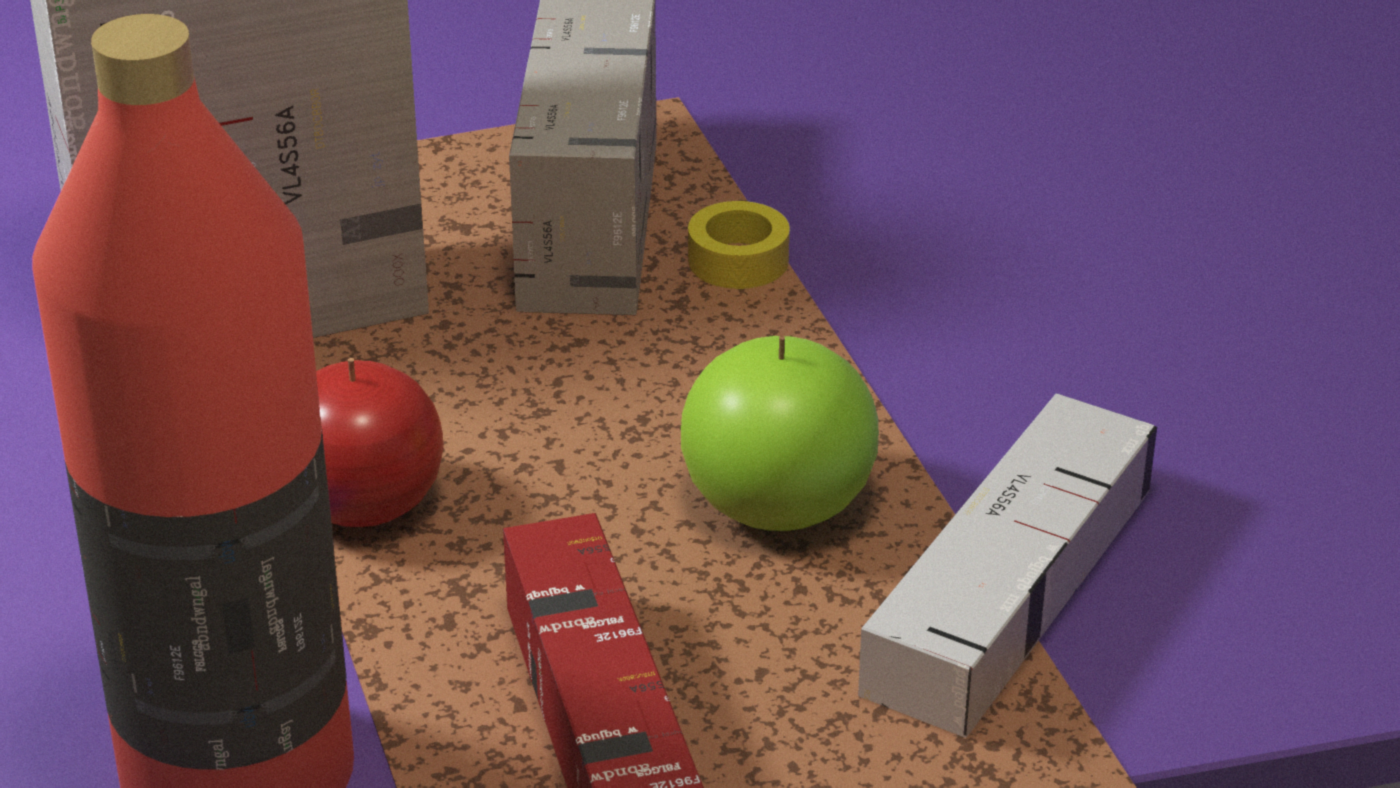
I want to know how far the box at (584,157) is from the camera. 122 cm
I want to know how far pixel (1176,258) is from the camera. 132 cm
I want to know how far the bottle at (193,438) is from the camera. 88 cm
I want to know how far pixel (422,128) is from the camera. 142 cm
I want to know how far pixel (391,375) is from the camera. 113 cm
